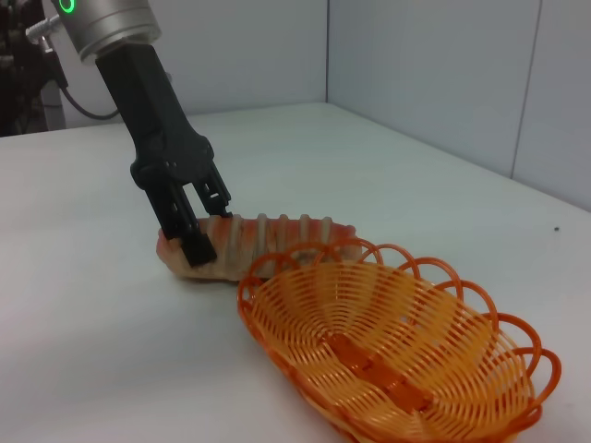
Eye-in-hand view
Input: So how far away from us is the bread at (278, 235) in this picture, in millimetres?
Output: 394
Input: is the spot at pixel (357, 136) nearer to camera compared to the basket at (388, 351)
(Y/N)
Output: N
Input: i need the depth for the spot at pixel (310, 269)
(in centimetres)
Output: 35.9
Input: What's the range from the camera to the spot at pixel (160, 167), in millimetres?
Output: 340
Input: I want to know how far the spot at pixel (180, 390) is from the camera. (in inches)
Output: 12.0
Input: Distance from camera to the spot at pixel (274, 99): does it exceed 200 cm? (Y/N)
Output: N
